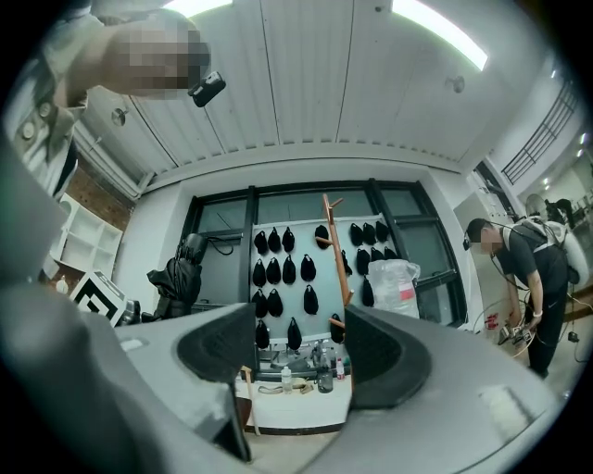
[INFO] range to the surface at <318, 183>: 182.8 centimeters
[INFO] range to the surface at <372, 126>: 132.6 centimeters
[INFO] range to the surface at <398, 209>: 176.6 centimeters
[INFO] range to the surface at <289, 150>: 155.8 centimeters
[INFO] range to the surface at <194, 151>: 141.0 centimeters
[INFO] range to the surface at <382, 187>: 185.6 centimeters
